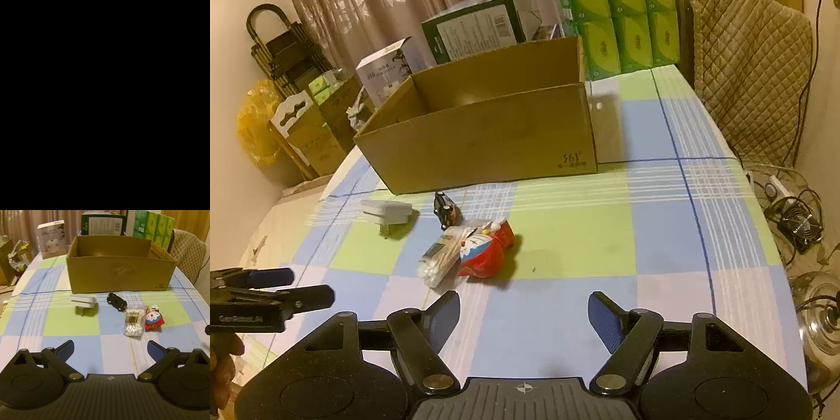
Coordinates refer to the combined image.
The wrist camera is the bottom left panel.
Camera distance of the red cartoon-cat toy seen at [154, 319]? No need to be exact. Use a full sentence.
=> The red cartoon-cat toy seen at [154, 319] has a depth from the camera of 27 centimetres.
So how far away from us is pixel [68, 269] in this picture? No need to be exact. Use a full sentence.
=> The range from the camera to pixel [68, 269] is 30 centimetres.
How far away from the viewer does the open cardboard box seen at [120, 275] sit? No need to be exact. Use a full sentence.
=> Relative to the camera, the open cardboard box seen at [120, 275] sits at a depth of 33 centimetres.
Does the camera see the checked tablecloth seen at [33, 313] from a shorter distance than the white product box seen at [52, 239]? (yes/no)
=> yes
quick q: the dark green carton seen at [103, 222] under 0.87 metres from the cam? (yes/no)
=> yes
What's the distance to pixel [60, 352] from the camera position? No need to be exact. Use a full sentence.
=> Looking through the camera, pixel [60, 352] is about 10 centimetres away.
